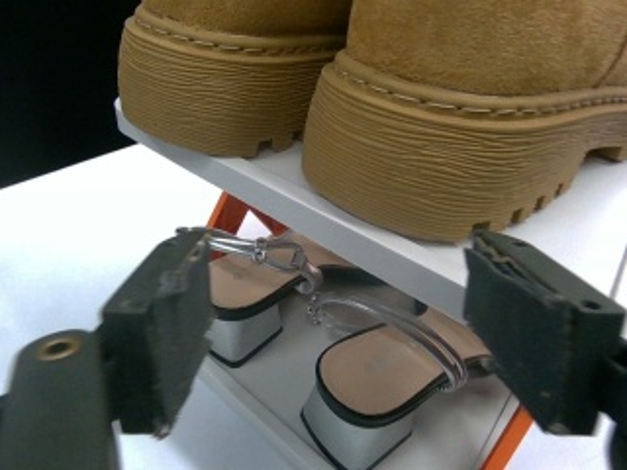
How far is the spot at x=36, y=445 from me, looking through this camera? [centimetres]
about 4.9 centimetres
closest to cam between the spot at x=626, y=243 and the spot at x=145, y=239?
the spot at x=626, y=243
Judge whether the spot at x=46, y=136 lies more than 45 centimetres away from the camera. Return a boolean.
true
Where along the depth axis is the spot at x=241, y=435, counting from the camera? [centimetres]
about 25.6 centimetres
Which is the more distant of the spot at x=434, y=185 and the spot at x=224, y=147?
the spot at x=224, y=147
